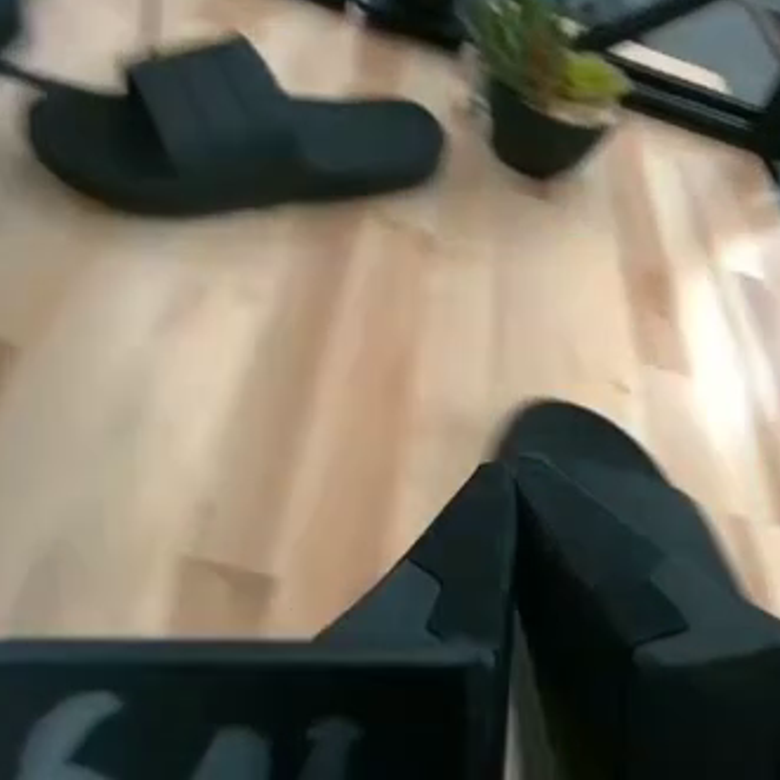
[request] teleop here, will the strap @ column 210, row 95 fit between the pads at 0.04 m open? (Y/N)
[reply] N.
